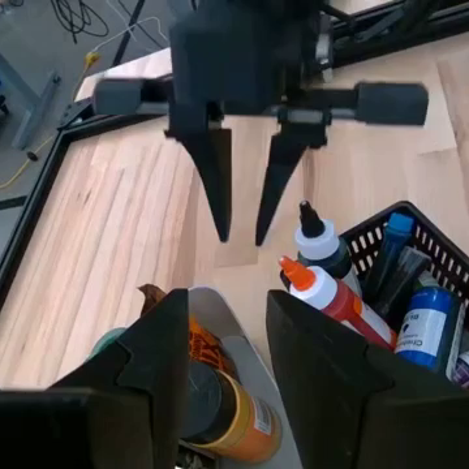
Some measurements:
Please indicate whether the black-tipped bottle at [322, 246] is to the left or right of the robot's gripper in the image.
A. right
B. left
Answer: A. right
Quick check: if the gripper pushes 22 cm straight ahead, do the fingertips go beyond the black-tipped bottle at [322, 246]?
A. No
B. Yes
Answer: B. Yes
